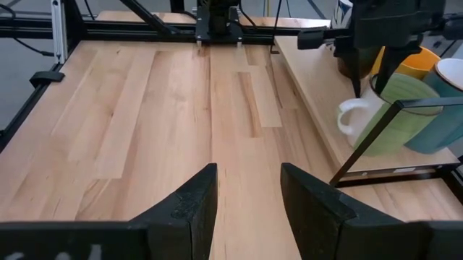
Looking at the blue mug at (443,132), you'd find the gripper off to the left in this shot.
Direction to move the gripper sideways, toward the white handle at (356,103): right.
